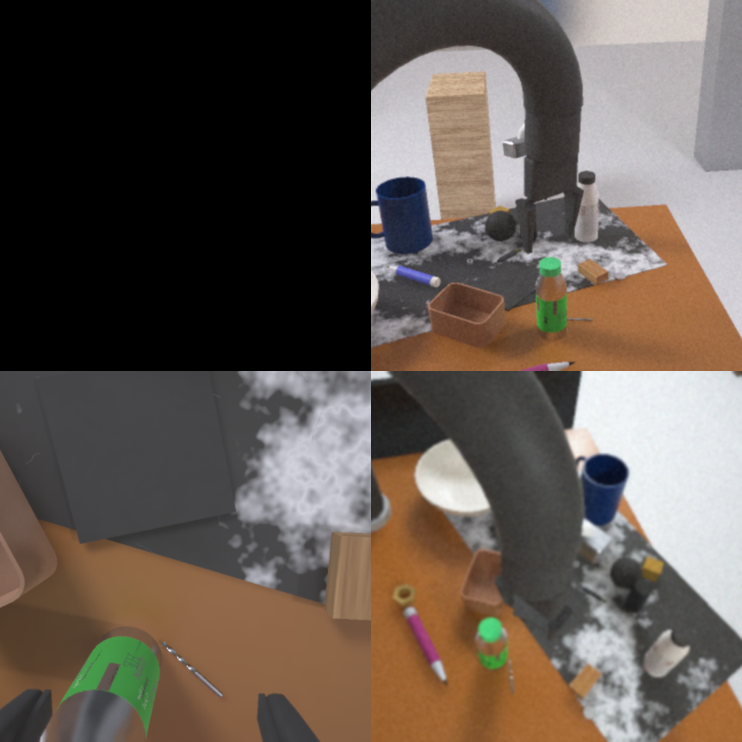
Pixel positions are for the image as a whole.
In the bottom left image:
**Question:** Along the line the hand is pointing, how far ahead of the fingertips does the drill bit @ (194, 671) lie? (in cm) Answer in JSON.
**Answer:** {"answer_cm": 11.0}

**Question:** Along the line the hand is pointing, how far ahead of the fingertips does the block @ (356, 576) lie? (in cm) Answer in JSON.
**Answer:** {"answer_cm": 9.4}

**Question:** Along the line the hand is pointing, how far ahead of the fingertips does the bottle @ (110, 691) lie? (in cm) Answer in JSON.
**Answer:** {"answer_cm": 4.4}

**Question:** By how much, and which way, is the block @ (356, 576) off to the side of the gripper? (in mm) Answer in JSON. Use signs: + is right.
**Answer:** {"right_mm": 103}

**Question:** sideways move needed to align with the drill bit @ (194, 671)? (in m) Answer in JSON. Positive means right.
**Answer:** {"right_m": 0.014}

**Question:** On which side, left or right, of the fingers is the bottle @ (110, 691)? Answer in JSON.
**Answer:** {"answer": "left"}

